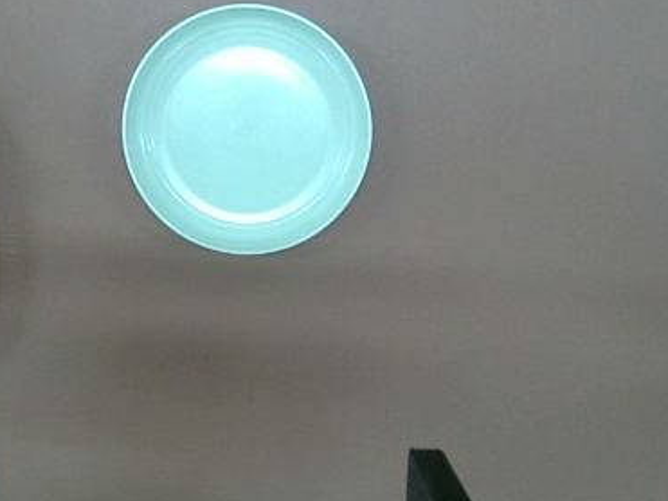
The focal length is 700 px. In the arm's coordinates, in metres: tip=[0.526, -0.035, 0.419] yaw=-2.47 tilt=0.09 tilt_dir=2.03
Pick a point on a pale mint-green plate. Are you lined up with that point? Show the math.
Pale mint-green plate: at (249, 128)
Spot straight below the gripper: (243, 186)
Offset right in the picture ≈ 0.005 m
Offset up in the picture ≈ 0.047 m
Picture right, in the arm's axes = (cos(yaw), sin(yaw)) = (cos(-2.47), sin(-2.47)) = (-0.783, -0.622)
Picture up, in the arm's axes = (-sin(yaw), cos(yaw)) = (0.622, -0.783)
Move = offset right · picture right + offset up · picture up = 0.005 · (-0.783, -0.622) + 0.047 · (0.622, -0.783) = (0.025, -0.040) m
Goal = tip + move = (0.526, -0.035) + (0.025, -0.040) = (0.551, -0.075) m
Distance to move = √(0.025² + (-0.040)²) = 0.047 m
Lined up (within 0.02 m)? 0.047 ≥ 0.02, so no
